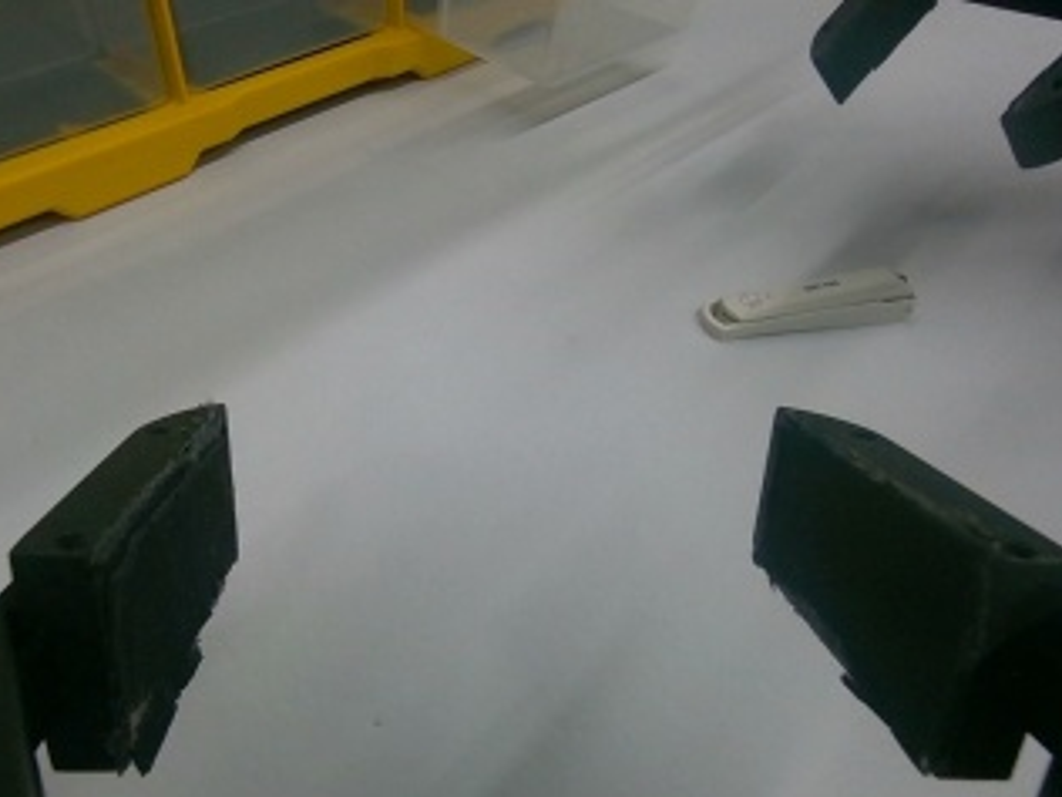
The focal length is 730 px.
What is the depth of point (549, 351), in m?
0.24
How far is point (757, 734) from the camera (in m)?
0.15
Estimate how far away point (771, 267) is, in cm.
26.9
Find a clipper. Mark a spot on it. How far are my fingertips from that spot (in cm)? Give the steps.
Where the fingertips would meet: pixel (499, 445), depth ≈ 11.2 cm
Clipper: pixel (808, 304), depth ≈ 23.7 cm
Forward = object depth − fingertip depth = 23.7 − 11.2 = 12.5 cm
Right of the fingertips ≈ 11.3 cm
Down from the fingertips ≈ -3.9 cm
Total distance = √(forward² + right² + down²) = √(12.5² + 11.3² + (-3.9)²) = 17.3 cm
